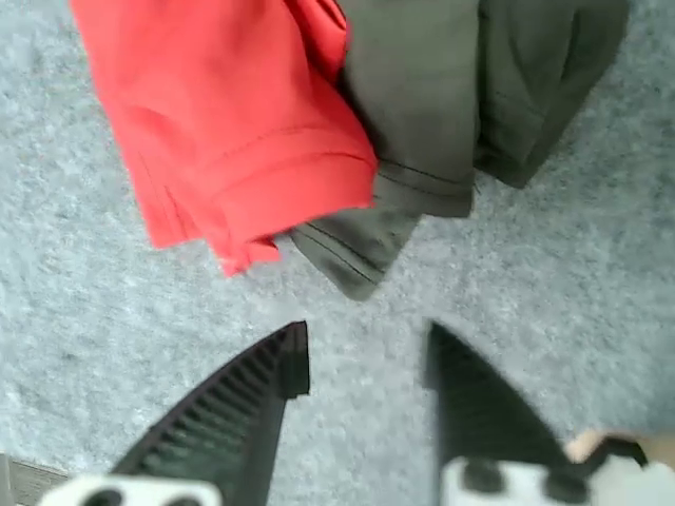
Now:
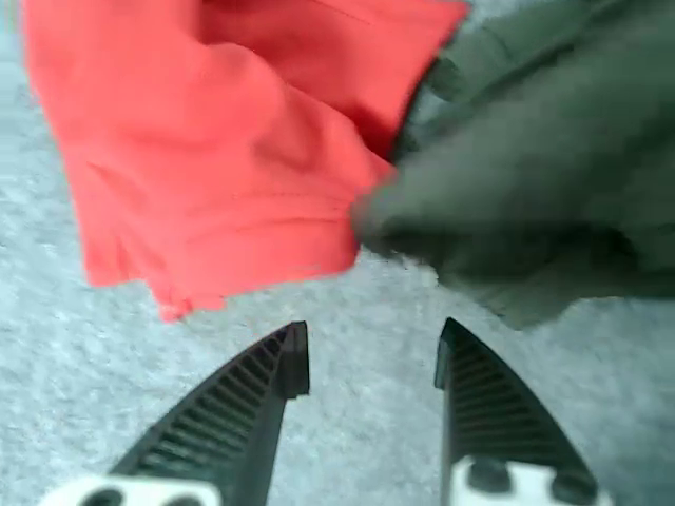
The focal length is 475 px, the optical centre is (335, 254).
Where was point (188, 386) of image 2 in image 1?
[255, 337]
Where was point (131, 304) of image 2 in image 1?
[194, 263]
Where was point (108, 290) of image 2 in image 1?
[170, 251]
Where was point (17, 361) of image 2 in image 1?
[93, 327]
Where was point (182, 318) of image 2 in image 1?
[244, 272]
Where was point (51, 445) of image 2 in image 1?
[133, 404]
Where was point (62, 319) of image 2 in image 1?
[131, 284]
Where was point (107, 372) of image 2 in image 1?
[177, 331]
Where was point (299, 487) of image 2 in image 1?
[368, 424]
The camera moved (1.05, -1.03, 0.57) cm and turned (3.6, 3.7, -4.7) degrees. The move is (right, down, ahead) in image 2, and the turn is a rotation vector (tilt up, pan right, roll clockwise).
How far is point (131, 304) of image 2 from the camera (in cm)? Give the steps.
Match in image 1: (194, 263)
Lens distortion: small
Corrected for the turn = (194, 263) rotated by (-3.6, -3.7, 4.7) degrees = (158, 280)
Disparity in x = 158 − 131 = 27 px
Pixels from centre = 158 − 335 = -177 px
Depth = (focal length × move right − pixels from centre × move ahead) ÷ disparity = (475 × 1.05 − (-177) × 0.57) ÷ 27 = (498.75 − (-100.89)) ÷ 27 = 599.64 ÷ 27 = 22.2 cm
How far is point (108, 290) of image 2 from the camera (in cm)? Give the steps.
Match in image 1: (170, 251)
Lens distortion: small
Corrected for the turn = (170, 251) rotated by (-3.6, -3.7, 4.7) degrees = (134, 266)
Disparity in x = 134 − 108 = 26 px
Pixels from centre = 134 − 335 = -201 px
Depth = (focal length × move right − pixels from centre × move ahead) ÷ disparity = (475 × 1.05 − (-201) × 0.57) ÷ 26 = (498.75 − (-114.57)) ÷ 26 = 613.32 ÷ 26 = 23.6 cm
